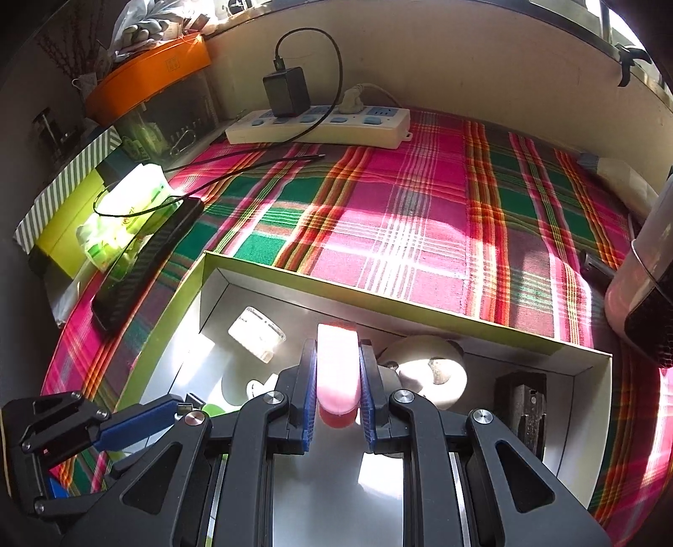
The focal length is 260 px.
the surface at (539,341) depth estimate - 0.085 meters.
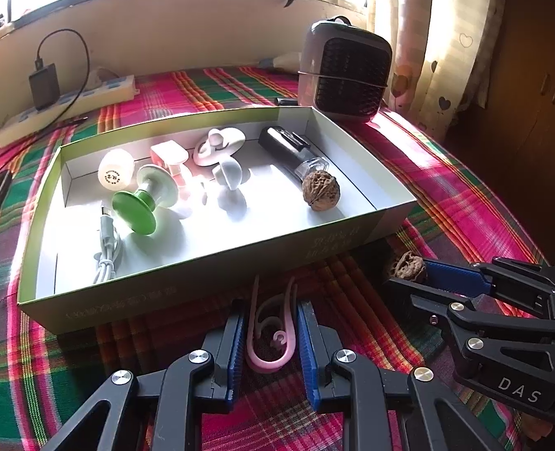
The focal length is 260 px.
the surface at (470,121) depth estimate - 0.721 meters.
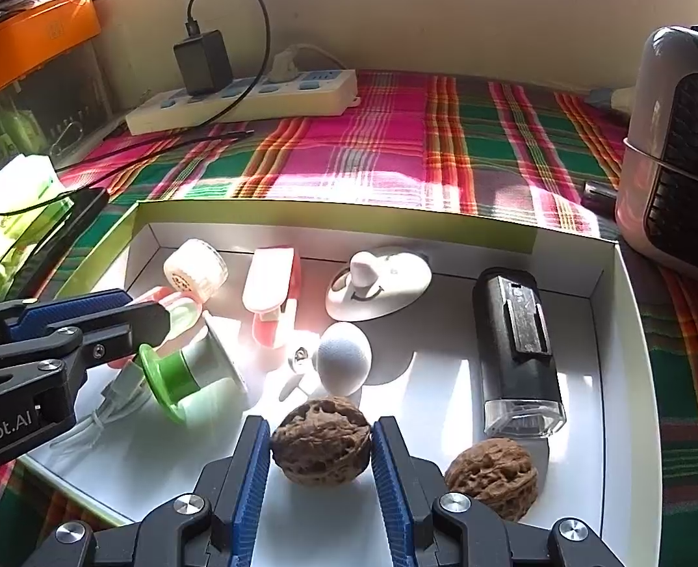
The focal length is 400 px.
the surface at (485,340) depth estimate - 0.143 meters.
